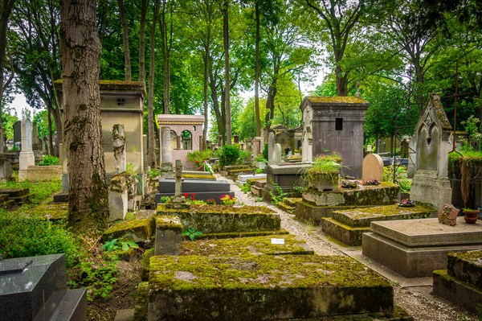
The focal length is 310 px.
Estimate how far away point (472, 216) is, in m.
5.008
